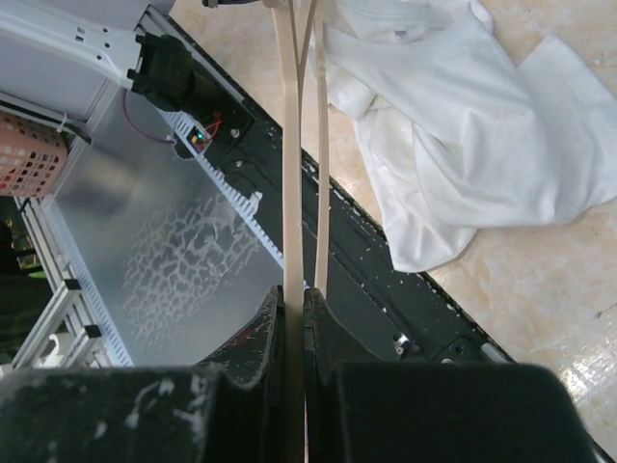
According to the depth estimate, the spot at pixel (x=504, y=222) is 0.361 m from the camera.
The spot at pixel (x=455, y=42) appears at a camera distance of 0.381 m.
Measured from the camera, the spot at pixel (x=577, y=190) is 0.365 m away.
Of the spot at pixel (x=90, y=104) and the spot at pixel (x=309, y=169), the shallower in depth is the spot at pixel (x=309, y=169).
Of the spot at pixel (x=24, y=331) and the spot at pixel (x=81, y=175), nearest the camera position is the spot at pixel (x=81, y=175).
